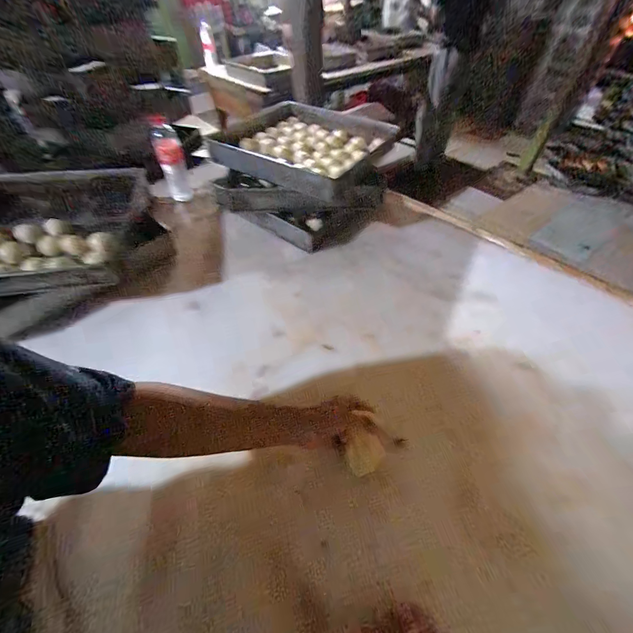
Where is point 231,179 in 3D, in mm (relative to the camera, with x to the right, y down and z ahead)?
(-250, -403, 840)

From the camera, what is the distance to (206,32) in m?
1.81

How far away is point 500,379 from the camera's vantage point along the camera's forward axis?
21.84 inches

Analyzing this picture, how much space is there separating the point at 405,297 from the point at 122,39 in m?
1.24

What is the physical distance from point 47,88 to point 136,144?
0.29 metres

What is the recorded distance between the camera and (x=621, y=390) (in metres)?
0.64

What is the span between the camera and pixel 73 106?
87.8cm

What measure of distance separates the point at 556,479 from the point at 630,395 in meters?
0.37

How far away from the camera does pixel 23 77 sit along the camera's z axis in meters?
0.84

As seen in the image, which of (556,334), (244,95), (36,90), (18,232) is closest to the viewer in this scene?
(18,232)

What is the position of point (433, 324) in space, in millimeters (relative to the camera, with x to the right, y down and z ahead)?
(273, 19, 667)

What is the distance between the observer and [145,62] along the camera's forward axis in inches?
44.26

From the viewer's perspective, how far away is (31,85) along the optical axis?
2.806 feet

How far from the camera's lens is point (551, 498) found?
44.1 centimetres

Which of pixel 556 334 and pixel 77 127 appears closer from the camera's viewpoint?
pixel 556 334

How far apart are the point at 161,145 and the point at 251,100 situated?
5.048 ft

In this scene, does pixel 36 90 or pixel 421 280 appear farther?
pixel 36 90

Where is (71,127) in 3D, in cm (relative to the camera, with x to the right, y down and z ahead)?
(-80.6, -62.3, 94.0)

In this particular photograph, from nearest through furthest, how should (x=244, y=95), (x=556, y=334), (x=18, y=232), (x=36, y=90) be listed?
(x=18, y=232) < (x=556, y=334) < (x=36, y=90) < (x=244, y=95)

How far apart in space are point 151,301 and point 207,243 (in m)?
0.31

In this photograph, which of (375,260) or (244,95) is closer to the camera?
(375,260)

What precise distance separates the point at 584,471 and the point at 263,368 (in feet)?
1.83

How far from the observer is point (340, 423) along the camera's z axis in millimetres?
436
